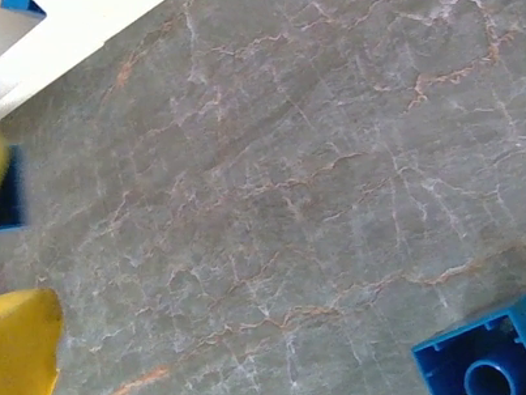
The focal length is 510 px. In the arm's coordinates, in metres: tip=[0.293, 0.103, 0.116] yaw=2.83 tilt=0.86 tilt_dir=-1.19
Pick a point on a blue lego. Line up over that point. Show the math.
Blue lego: at (501, 376)
Spot straight below the gripper: (493, 267)
Offset right in the picture ≈ 0.010 m
Offset up in the picture ≈ -0.026 m
Picture right, in the arm's axes = (cos(yaw), sin(yaw)) = (cos(2.83), sin(2.83)) = (-0.952, 0.307)
Picture up, in the arm's axes = (-sin(yaw), cos(yaw)) = (-0.307, -0.952)
Move = offset right × picture right + offset up × picture up = 0.010 × (-0.952, 0.307) + (-0.026) × (-0.307, -0.952) = (-0.002, 0.028) m
New position = tip + move = (0.293, 0.103) + (-0.002, 0.028) = (0.291, 0.131) m
Length of the move = √((-0.002)² + 0.028²) = 0.028 m
Lined up already (within 0.02 m)? 0.028 ≥ 0.02, so no
